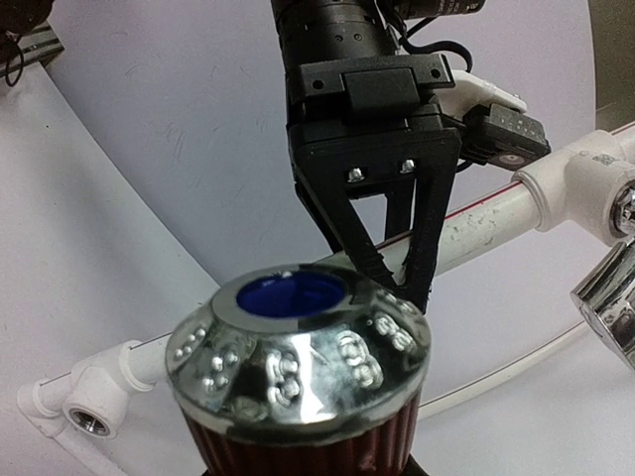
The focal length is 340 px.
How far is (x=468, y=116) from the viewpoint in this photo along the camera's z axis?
15.5 centimetres

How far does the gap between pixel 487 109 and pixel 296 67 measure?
10.2 cm

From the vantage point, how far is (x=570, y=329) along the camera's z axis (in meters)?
0.499

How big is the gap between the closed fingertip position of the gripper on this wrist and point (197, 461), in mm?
438

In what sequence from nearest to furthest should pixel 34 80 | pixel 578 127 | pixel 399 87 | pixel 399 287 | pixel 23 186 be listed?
1. pixel 399 87
2. pixel 399 287
3. pixel 23 186
4. pixel 34 80
5. pixel 578 127

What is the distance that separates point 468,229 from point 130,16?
54.0 centimetres

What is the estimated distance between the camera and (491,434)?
0.454 m

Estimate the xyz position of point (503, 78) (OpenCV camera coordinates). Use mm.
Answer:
(360, -297, 520)

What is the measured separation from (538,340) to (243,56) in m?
0.717

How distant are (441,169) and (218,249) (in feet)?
1.975

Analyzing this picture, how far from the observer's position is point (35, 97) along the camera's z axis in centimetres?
35.2

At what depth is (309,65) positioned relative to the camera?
0.375 feet

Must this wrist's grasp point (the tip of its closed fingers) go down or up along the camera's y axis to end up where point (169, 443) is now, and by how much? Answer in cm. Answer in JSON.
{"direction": "down", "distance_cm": 22.0}

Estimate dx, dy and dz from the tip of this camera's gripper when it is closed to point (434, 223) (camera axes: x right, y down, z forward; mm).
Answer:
(48, -57, 39)

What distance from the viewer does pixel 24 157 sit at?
317 mm

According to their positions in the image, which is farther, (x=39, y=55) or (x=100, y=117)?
(x=100, y=117)

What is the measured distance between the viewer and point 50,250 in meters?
0.323

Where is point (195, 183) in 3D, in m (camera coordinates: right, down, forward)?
(-0.204, -0.097, 0.582)

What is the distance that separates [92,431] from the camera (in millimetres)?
157

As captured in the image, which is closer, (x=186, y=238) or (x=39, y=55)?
(x=39, y=55)

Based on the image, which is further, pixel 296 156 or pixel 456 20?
pixel 456 20

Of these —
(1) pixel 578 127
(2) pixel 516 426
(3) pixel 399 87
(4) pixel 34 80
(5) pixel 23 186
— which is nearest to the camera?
(3) pixel 399 87

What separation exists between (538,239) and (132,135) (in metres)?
0.880

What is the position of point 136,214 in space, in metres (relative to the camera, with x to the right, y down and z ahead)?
(-0.294, -0.040, 0.528)

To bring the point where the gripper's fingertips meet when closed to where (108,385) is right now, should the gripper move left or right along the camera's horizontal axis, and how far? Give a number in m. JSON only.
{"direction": "left", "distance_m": 0.122}

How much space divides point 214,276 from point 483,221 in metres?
0.650

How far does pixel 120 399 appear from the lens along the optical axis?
0.548 ft
